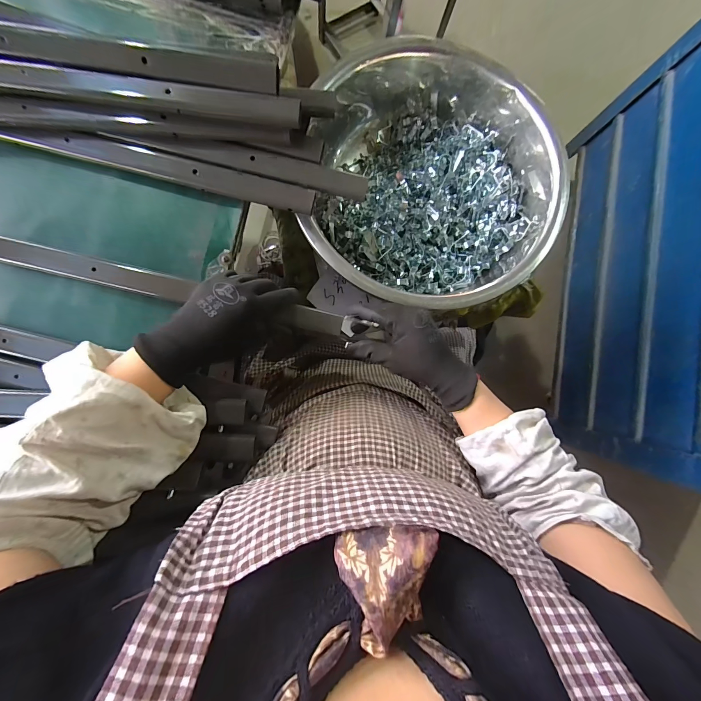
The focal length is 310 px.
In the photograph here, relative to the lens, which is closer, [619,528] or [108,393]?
[108,393]

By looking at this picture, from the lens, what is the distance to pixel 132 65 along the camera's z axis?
1.077 ft

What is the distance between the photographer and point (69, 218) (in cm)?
36.5

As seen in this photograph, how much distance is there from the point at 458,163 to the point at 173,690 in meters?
0.60

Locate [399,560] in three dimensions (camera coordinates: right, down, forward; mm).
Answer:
(25, 106, 156)

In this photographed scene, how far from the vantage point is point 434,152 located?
0.49 meters

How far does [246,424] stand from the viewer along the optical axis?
34.0 centimetres

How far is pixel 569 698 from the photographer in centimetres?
14.0

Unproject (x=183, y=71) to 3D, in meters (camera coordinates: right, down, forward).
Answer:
(-0.179, -0.300, 0.333)

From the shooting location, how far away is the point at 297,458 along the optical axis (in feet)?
1.04

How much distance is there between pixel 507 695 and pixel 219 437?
0.29m

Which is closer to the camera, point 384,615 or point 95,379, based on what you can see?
point 384,615

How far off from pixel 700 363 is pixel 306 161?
81.7 centimetres

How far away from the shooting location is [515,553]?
0.19 meters

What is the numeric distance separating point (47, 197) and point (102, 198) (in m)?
0.06

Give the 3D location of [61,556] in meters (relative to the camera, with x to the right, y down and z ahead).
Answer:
(-0.222, 0.158, 0.238)

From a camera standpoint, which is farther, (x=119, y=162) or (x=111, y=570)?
(x=119, y=162)

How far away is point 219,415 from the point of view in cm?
32.9

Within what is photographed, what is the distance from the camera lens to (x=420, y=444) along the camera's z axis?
34.0 cm

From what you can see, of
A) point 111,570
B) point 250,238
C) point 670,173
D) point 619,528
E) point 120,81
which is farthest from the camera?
point 250,238

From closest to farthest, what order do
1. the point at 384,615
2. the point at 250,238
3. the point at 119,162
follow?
the point at 384,615 < the point at 119,162 < the point at 250,238

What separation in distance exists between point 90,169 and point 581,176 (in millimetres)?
1291

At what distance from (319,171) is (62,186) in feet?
1.00
